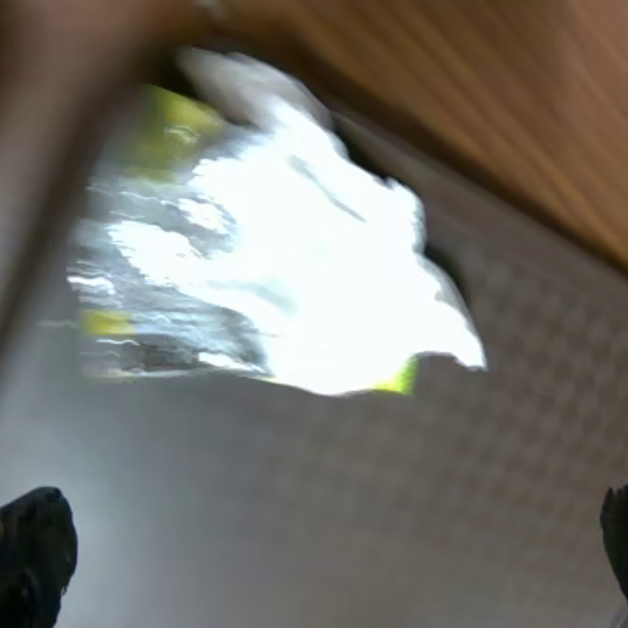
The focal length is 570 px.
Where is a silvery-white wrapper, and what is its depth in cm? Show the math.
Pixel: (252, 259)
Opposite edges: (271, 379), (294, 81)
Apparent size = sqrt((294 - 271)^2 + (379 - 81)^2) = 299 px
Real size ≈ 10.3 cm
Depth = focal length * real size / apparent size = 570 * 10.3 / 299 = 19.6 cm
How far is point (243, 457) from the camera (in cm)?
24.1
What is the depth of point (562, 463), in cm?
30.3
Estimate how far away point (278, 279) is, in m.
0.195
